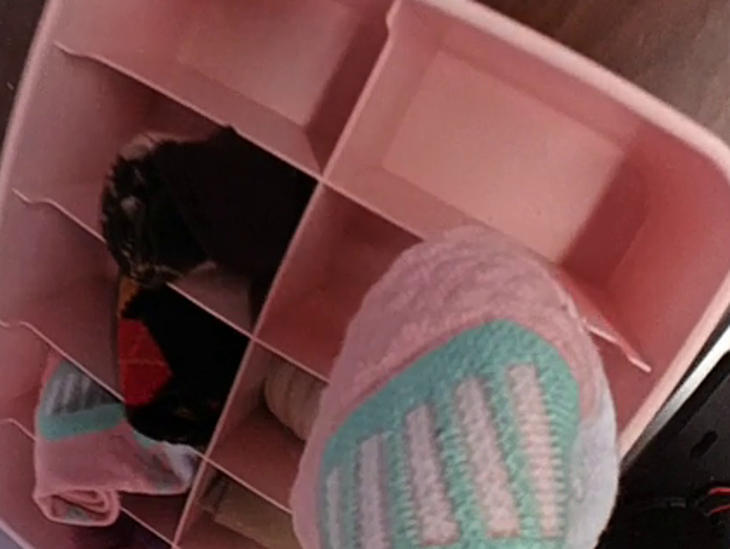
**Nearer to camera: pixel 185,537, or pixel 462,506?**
Pixel 462,506

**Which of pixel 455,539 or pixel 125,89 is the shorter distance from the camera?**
Pixel 455,539

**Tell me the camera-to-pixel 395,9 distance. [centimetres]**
14.6 centimeters

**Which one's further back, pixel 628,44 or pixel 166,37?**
Pixel 166,37

